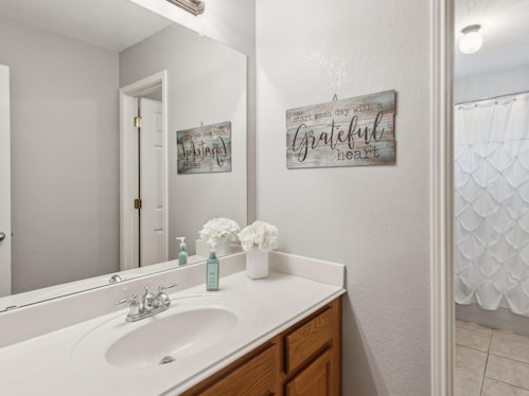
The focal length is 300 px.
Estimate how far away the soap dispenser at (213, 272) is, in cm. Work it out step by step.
Opposite edges: (212, 247), (212, 291)
True span ≈ 18.2 cm
Span in the image = 291 − 247 = 44 px
Distance from the camera = focal length × true span / span in the image = 300 × 18.2 / 44 = 124.1 cm
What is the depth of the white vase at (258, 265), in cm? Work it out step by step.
Opposite edges: (256, 247), (256, 279)
True span ≈ 15.2 cm
Span in the image = 279 − 247 = 32 px
Distance from the camera = focal length × true span / span in the image = 300 × 15.2 / 32 = 142.5 cm
